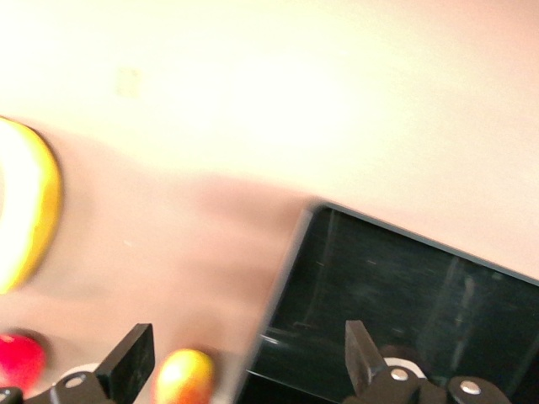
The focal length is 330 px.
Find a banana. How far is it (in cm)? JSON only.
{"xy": [30, 210], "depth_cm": 32.6}
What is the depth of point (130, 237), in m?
0.36
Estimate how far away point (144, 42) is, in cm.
32.1
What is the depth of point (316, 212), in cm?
34.2
